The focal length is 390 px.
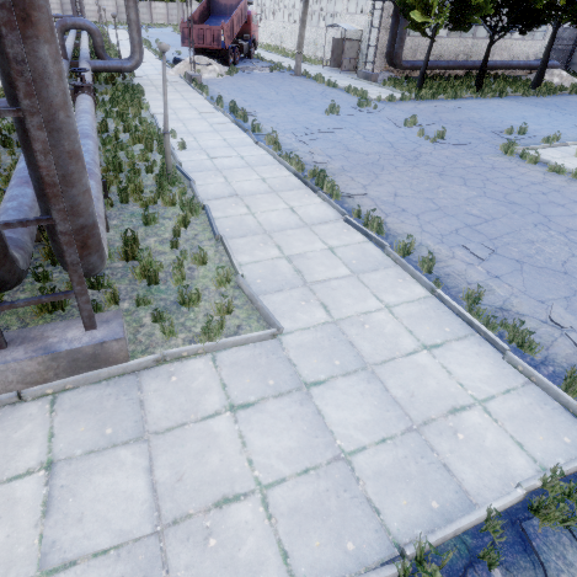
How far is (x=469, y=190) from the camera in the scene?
11210mm

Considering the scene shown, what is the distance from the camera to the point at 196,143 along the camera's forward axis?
43.5ft

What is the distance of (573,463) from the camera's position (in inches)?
180

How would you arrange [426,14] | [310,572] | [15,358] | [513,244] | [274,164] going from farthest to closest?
[426,14], [274,164], [513,244], [15,358], [310,572]

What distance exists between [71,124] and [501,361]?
6363mm

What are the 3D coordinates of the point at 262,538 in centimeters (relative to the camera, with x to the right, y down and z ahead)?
(-25, 231, 391)

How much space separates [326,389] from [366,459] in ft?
3.26

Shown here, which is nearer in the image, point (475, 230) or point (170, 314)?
point (170, 314)

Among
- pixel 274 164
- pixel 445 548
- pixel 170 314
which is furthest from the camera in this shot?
pixel 274 164

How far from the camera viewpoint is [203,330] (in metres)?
5.59

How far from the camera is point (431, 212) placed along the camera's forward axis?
9.86 m

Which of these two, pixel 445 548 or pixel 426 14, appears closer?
pixel 445 548

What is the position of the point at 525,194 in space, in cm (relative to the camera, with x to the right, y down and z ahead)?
(672, -271, 1115)

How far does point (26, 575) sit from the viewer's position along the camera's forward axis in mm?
3547

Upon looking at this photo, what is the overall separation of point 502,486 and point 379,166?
9.96m

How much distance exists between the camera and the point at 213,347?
18.5 feet

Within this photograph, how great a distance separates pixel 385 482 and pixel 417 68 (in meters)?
29.9

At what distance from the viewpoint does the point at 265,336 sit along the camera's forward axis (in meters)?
5.88

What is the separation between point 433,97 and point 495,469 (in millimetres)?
22724

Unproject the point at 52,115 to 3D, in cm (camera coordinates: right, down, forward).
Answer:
(-238, -175, 375)

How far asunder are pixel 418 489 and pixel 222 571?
211 cm

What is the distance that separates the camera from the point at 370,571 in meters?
3.65

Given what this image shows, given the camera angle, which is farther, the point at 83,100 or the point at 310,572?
the point at 83,100
